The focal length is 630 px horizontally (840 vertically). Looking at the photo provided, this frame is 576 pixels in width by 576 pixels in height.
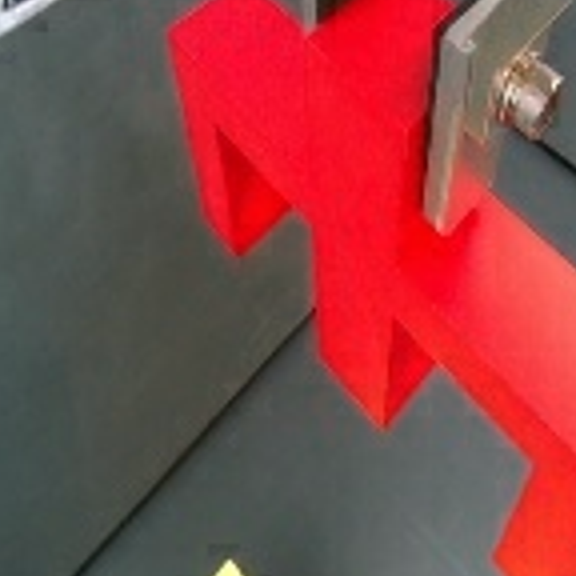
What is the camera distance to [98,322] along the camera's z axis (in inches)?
14.64

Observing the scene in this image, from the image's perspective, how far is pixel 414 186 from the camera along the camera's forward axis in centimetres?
13.6

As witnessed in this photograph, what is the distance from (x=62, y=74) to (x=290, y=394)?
0.656 ft

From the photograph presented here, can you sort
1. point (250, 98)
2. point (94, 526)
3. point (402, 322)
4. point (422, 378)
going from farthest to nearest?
point (94, 526) > point (422, 378) > point (250, 98) > point (402, 322)

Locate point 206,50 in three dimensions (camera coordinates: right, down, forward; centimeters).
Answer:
(-2.4, -5.4, 19.1)

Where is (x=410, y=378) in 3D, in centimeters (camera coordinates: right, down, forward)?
(3.9, 2.2, 19.9)

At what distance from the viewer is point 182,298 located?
1.296 ft

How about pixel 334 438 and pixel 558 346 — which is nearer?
pixel 558 346

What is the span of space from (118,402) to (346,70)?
0.281 m

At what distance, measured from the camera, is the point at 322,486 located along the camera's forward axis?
0.389 metres

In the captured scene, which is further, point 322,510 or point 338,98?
point 322,510

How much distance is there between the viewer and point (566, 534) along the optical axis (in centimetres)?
14.3

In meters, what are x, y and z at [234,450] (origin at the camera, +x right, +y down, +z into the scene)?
(-0.033, 0.077, 0.405)

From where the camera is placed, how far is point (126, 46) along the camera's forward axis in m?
0.376

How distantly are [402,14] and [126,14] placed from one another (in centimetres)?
27.4

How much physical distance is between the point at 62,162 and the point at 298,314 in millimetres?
165

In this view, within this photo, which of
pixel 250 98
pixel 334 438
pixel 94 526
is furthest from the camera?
pixel 334 438

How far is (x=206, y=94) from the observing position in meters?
0.190

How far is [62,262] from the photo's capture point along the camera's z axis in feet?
1.189

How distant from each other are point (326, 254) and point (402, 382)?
44 mm

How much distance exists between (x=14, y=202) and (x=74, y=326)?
0.059 metres

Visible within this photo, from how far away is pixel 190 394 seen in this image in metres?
0.398

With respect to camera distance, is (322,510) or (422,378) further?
(322,510)
